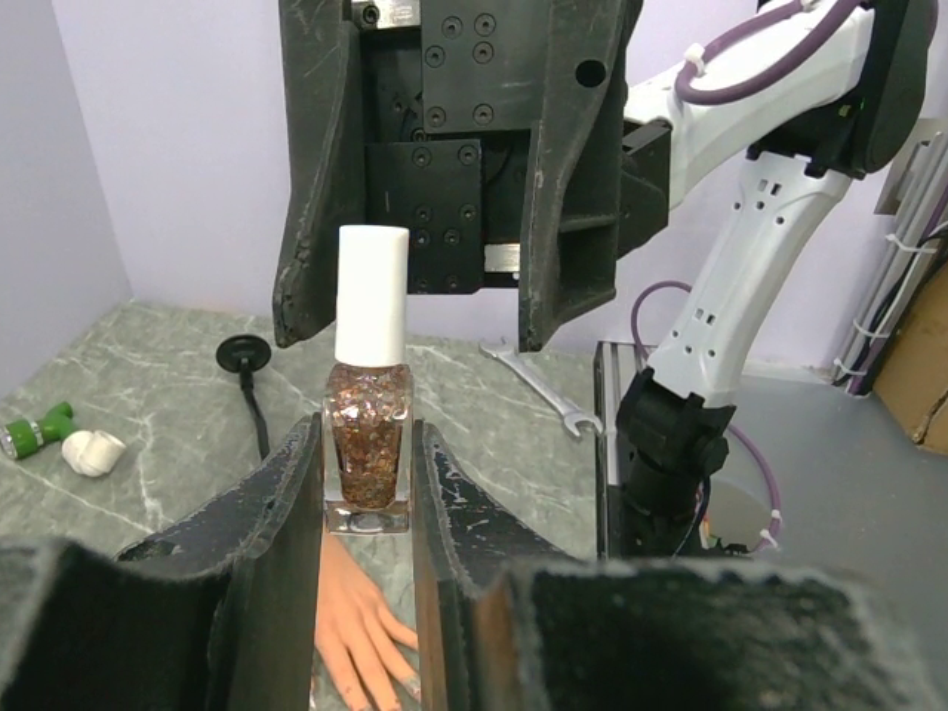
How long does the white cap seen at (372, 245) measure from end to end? approximately 30 millimeters
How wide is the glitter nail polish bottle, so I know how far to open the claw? approximately 18 millimeters
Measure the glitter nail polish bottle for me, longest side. approximately 71 millimeters
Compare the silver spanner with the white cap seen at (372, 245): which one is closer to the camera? the white cap
